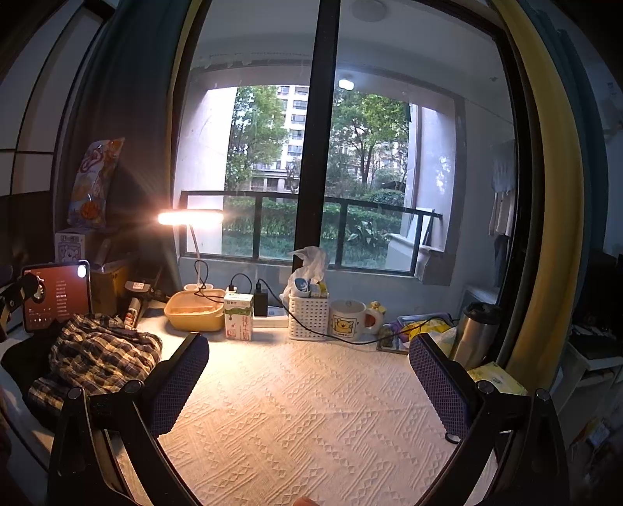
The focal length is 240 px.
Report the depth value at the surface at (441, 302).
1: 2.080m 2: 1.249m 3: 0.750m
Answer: 1: 2.080m
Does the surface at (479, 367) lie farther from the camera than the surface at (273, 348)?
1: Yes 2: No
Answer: 2: No
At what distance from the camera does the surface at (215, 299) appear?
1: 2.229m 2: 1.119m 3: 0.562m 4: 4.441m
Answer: 3: 0.562m
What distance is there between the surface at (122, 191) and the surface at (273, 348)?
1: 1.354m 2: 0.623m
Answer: 2: 0.623m
